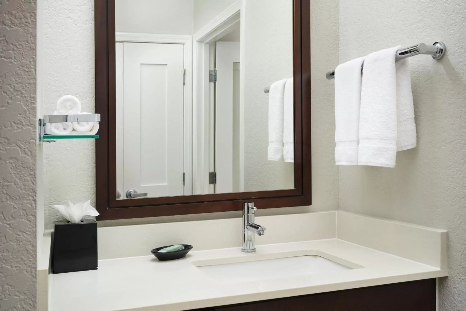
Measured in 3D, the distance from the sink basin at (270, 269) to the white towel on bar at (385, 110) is 0.61 meters.
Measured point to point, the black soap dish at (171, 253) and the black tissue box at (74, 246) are 0.29 meters apart.
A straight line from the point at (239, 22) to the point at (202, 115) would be 0.34 meters long.
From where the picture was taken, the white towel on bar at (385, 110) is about 1.79 meters away.
